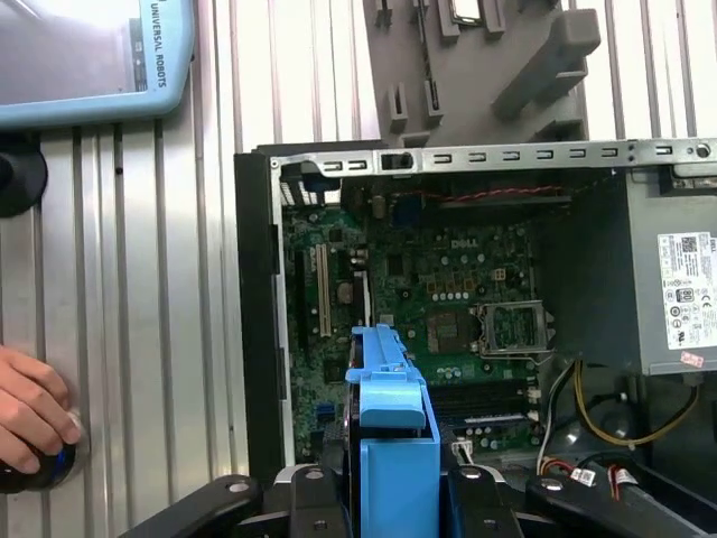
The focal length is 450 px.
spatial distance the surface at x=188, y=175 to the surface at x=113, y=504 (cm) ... 32.8
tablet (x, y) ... x=91, y=57
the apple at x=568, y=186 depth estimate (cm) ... no apple in this image
